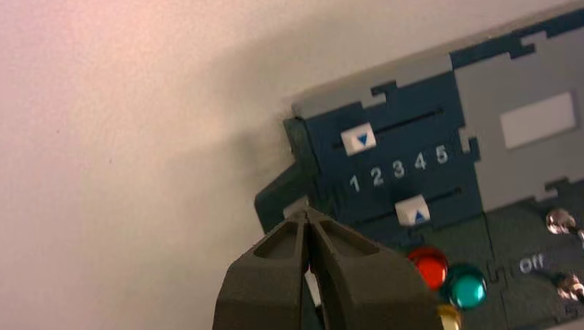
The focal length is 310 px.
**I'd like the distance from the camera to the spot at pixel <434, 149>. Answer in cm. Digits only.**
20.2

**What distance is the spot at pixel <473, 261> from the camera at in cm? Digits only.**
21.8

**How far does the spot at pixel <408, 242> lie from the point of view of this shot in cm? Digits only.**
21.2

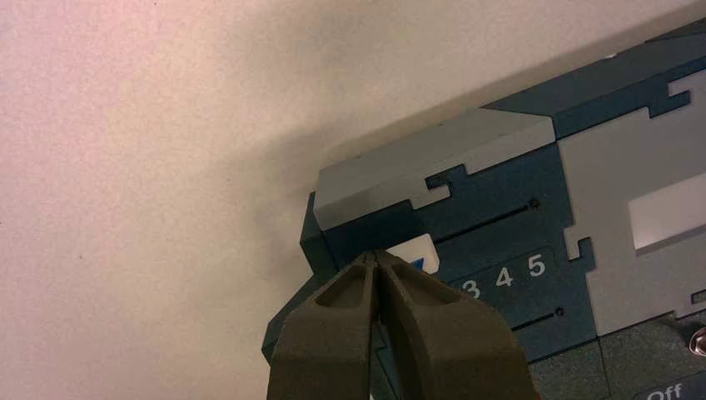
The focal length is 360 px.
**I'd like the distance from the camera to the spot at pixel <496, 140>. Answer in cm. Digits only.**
13.7

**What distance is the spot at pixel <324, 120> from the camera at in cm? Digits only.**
21.4

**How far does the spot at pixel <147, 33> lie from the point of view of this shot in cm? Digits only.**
19.5

